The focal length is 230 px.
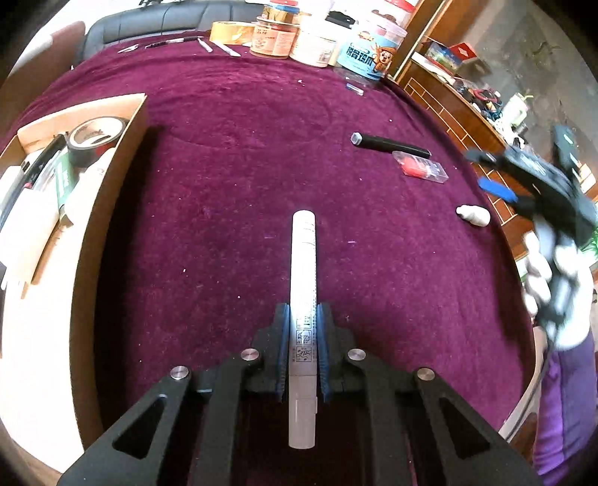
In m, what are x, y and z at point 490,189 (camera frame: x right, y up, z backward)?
(0.253, 0.084, -0.217)

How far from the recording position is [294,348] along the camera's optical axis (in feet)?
0.34

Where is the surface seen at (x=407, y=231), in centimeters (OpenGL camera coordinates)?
(9.9, 2.0, -19.5)

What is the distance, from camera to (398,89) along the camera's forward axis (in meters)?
0.37

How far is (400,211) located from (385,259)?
64 mm

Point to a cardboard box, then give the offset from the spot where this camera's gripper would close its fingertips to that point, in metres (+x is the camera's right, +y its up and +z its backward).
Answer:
(111,179), offset (-0.117, 0.080, 0.029)

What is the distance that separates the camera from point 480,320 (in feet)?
0.60

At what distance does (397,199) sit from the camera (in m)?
0.21

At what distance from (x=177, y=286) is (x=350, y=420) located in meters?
0.13

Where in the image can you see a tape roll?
[232,31]

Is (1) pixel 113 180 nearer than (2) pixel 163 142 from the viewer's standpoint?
Yes

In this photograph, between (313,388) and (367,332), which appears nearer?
(313,388)

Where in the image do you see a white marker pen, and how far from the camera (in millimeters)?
(304, 261), 134 millimeters

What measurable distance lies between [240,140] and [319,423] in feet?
0.72

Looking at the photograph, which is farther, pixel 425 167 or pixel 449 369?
pixel 425 167

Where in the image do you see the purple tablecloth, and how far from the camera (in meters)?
(243, 168), 0.166 meters

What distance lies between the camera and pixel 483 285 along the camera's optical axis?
0.683ft

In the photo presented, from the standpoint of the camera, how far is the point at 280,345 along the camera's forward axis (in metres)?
0.08

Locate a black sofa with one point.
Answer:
(149, 22)

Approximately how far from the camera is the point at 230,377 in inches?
2.54

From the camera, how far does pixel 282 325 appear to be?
97 millimetres

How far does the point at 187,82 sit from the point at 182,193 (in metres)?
0.20
